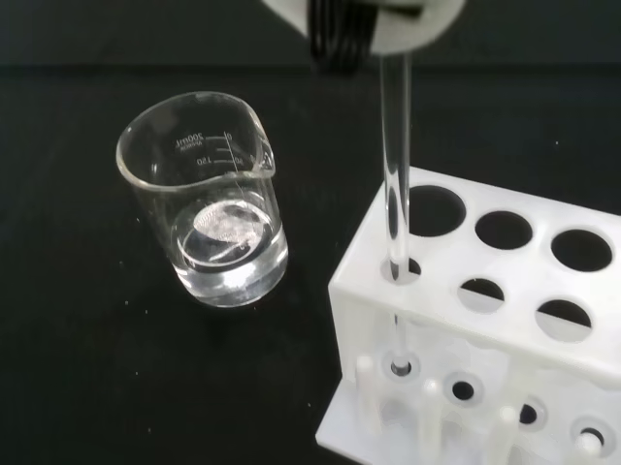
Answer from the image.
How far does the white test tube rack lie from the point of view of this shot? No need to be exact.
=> About 206 millimetres.
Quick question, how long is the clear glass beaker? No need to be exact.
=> About 115 millimetres.
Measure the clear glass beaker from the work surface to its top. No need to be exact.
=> About 100 millimetres.
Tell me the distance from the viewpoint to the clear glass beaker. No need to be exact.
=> About 325 millimetres.
